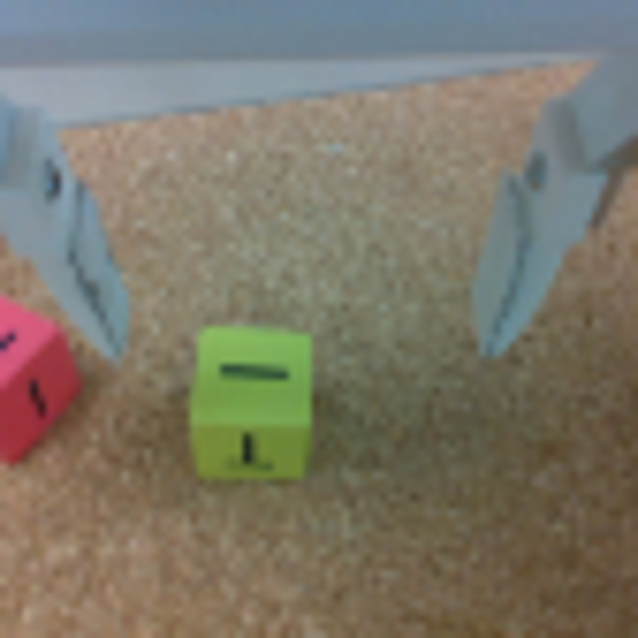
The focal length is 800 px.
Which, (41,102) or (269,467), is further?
(41,102)

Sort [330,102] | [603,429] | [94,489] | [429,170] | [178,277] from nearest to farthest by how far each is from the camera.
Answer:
1. [94,489]
2. [603,429]
3. [178,277]
4. [429,170]
5. [330,102]

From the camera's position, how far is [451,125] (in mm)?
367

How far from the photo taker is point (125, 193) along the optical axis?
0.328m

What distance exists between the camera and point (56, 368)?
248 millimetres

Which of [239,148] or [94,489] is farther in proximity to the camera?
[239,148]

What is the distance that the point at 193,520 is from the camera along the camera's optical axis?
244mm

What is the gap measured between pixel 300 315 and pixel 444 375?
2.25 inches

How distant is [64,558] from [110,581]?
0.016 metres

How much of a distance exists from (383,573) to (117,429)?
0.097 meters

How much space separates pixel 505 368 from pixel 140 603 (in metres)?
0.144

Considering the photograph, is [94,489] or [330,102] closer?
[94,489]

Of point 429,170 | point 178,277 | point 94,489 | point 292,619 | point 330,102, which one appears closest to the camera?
point 292,619

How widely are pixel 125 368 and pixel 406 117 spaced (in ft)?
0.585

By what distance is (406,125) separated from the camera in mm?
365

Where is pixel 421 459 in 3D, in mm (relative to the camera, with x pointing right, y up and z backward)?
(31, -46, -261)

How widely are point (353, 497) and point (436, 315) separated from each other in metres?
0.082

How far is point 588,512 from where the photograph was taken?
0.829 feet

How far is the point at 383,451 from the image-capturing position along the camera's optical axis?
0.859ft

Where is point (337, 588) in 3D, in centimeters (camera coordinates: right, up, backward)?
(0.3, -7.8, -23.3)

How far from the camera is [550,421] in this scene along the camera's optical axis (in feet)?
0.894

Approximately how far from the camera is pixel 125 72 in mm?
363

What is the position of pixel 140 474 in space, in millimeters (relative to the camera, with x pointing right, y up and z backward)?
(-59, -49, -252)
